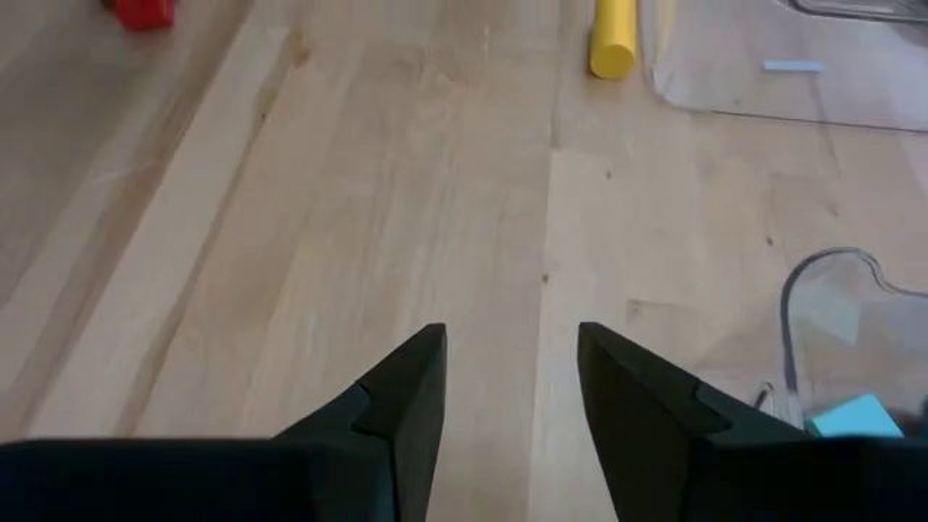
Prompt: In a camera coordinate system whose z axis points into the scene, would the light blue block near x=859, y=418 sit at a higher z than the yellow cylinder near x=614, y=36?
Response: No

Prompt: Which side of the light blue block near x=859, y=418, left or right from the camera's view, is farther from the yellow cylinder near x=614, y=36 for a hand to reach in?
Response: Right

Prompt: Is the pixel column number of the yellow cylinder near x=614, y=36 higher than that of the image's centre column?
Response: Yes

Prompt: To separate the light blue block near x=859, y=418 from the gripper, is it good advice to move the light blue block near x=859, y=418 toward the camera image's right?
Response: Yes

